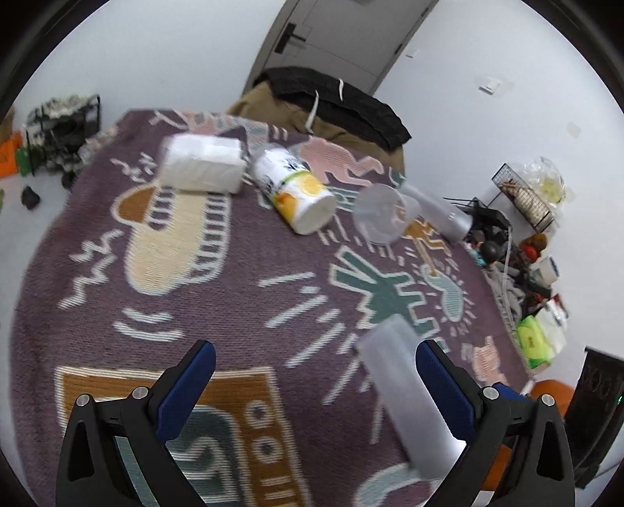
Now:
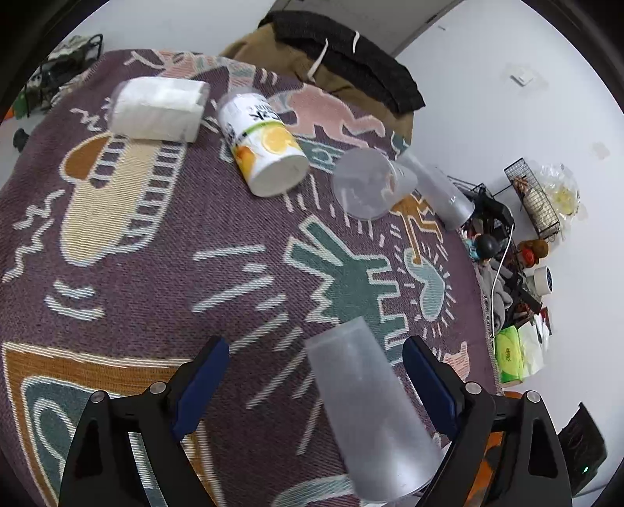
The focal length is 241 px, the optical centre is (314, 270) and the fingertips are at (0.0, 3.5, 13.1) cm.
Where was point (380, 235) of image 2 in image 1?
[399, 256]
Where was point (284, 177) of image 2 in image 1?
[318, 216]
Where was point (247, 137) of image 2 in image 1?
[287, 185]
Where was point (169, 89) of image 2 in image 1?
[213, 145]
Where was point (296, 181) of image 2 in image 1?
[326, 219]
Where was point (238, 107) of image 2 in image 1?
[271, 160]
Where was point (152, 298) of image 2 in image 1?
[228, 319]
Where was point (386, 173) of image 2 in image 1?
[391, 205]
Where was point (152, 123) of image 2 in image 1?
[201, 175]
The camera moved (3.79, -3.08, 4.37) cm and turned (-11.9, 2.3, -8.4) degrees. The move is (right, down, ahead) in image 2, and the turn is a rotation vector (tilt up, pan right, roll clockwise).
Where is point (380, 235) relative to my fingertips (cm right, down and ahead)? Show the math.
Match in image 1: (399, 256)
Lens distortion: too large to triangulate
Estimated depth ≈ 31.9 cm
Right of the camera ≈ 9.1 cm
Down from the camera ≈ -4.8 cm
Offset = (right, down, depth) - fingertips = (9.1, -4.8, 31.9) - (0.0, 3.5, 13.1) = (9.1, -8.3, 18.8) cm
Between the fingers? no
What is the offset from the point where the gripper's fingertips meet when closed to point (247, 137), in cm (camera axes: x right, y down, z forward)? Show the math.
Match in image 1: (287, 185)
Lens distortion: too large to triangulate
Estimated depth ≈ 19.0 cm
Right of the camera ≈ -6.1 cm
Down from the camera ≈ -12.3 cm
Offset = (right, down, depth) - fingertips = (-6.1, -12.3, 19.0) - (0.0, 3.5, 13.1) = (-6.1, -15.8, 5.9) cm
Between the fingers? no
